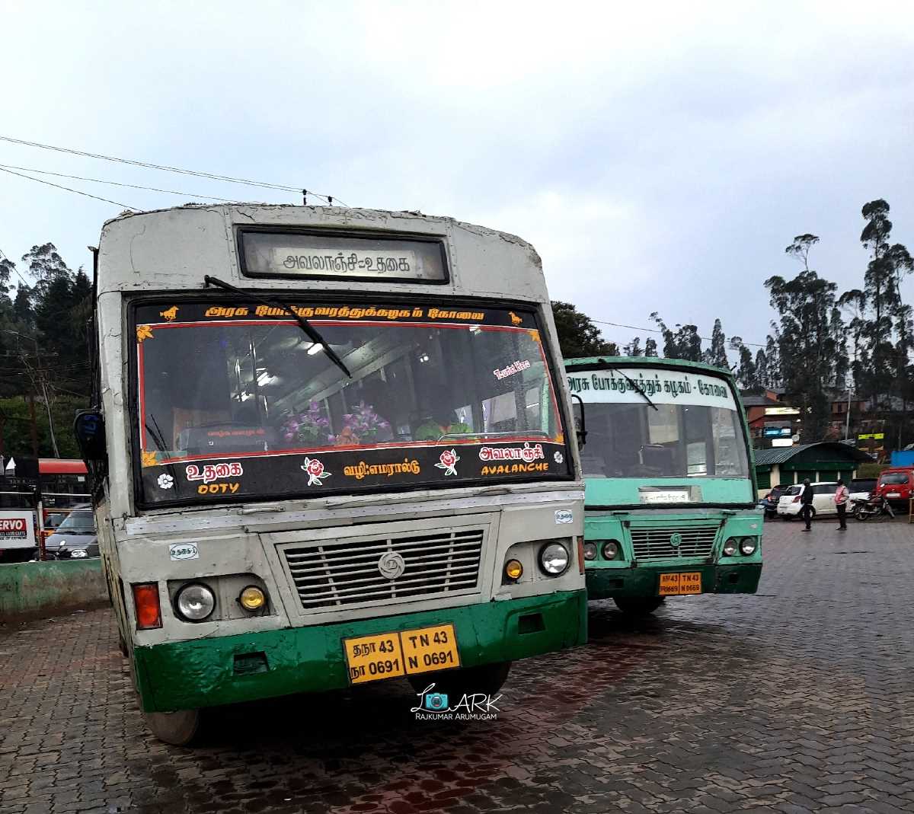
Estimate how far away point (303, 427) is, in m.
4.754
